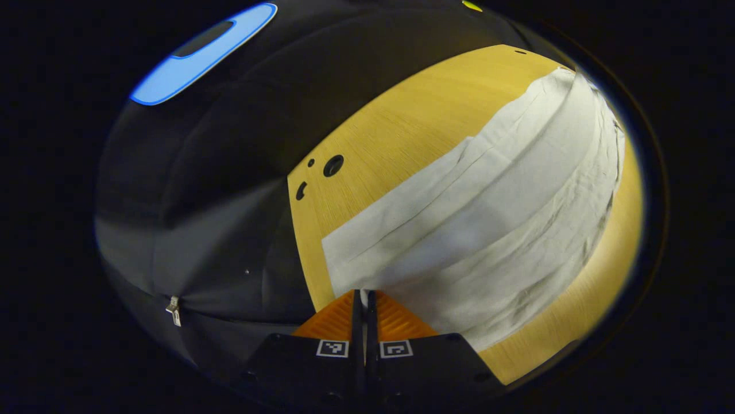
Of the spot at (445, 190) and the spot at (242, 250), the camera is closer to the spot at (445, 190).
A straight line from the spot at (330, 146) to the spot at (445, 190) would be 329 millimeters long.
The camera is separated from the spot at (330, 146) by 425 millimeters.
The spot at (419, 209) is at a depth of 208 millimeters.
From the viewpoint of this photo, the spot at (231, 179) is 385 millimeters away.
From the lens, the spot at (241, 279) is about 391 millimeters away.
